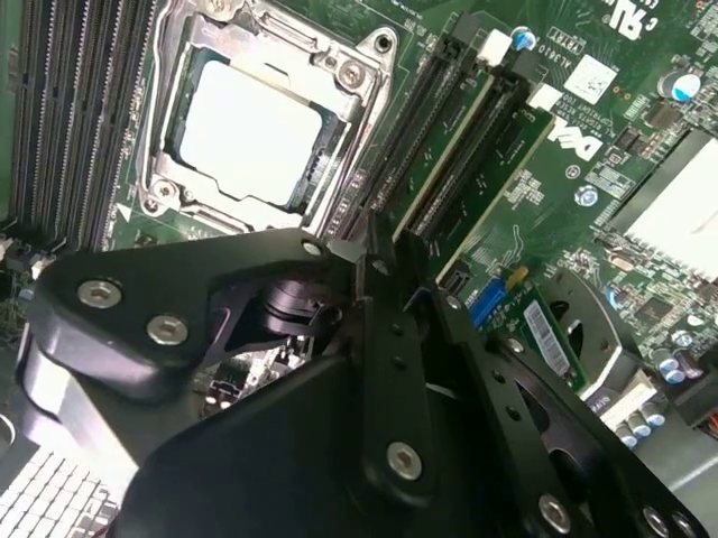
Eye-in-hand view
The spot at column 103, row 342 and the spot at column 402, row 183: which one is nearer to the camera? spot at column 103, row 342
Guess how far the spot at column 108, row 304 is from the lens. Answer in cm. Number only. 7.1
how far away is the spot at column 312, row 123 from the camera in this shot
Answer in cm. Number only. 15.4
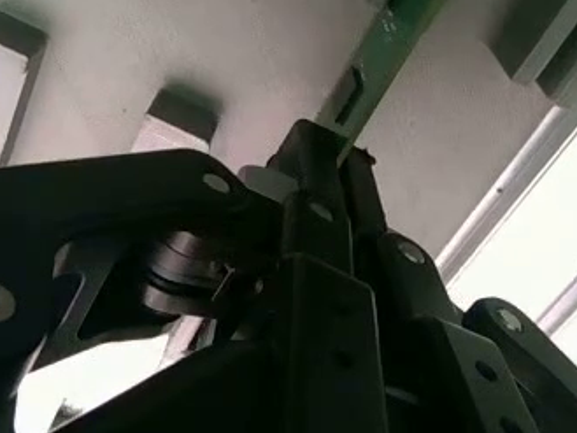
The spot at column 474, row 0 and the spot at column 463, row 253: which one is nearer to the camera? spot at column 474, row 0
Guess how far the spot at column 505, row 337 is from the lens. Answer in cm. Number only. 11.8
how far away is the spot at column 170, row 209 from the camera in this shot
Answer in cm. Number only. 10.5
